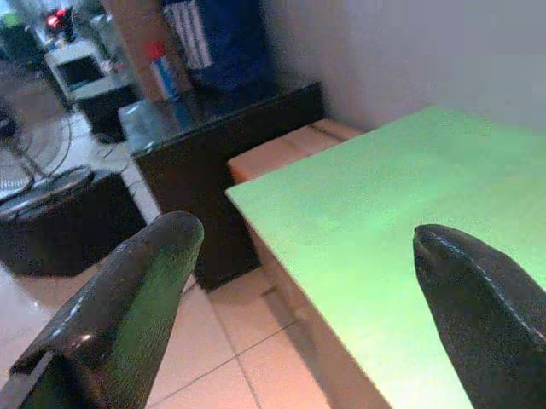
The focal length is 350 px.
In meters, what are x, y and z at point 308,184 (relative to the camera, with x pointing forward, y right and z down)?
(0.514, 0.046, -0.033)

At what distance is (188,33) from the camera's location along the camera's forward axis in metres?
0.95

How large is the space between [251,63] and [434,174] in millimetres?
712

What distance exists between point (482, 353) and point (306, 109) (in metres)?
0.90

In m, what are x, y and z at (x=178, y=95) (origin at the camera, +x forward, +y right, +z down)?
(1.073, -0.306, -0.349)

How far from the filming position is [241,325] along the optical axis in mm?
955

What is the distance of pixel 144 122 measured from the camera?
0.93 m

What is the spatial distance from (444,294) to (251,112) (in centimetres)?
81.6

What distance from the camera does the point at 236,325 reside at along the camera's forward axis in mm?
955

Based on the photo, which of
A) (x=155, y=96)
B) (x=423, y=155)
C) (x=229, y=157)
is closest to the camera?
(x=423, y=155)

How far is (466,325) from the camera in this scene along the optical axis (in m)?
0.08

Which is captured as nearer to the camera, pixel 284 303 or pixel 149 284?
pixel 149 284

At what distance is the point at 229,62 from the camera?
97.9cm

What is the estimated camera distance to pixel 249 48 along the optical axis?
3.252 ft

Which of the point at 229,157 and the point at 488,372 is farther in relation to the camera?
the point at 229,157

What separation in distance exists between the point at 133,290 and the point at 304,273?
1.039 feet

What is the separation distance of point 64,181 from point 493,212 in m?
1.34

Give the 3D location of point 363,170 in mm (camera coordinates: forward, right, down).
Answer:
(519, 129, -54)

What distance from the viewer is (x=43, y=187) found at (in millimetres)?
1250

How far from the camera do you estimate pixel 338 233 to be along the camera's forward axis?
1.363 ft

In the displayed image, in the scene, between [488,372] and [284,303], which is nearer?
[488,372]

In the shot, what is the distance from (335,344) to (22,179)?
50.75 inches

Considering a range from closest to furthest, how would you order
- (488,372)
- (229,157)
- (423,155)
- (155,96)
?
1. (488,372)
2. (423,155)
3. (229,157)
4. (155,96)
